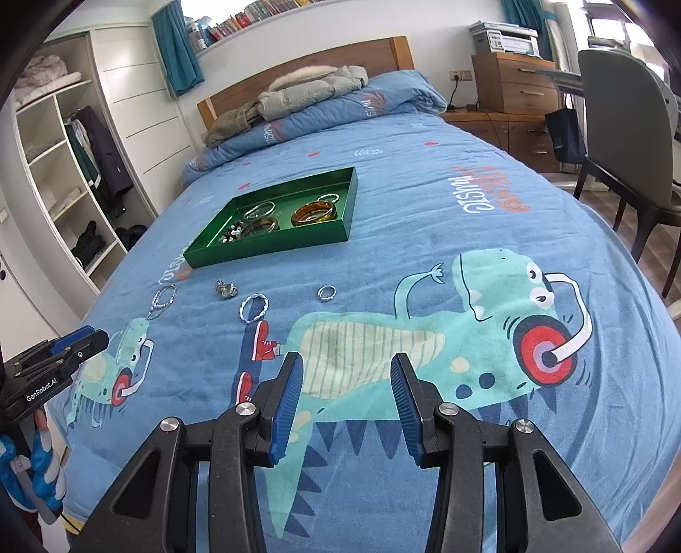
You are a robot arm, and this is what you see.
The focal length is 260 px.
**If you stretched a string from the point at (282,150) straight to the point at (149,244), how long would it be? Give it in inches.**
roughly 26.9 inches

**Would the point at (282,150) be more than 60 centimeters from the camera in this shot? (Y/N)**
Y

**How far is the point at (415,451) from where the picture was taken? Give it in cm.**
Maybe 6.2 centimeters.

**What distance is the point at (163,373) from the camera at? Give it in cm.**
Somewhere near 27.2 centimeters.

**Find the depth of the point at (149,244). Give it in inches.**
Somewhere near 27.0 inches.

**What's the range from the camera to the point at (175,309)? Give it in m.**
Approximately 0.353 meters.

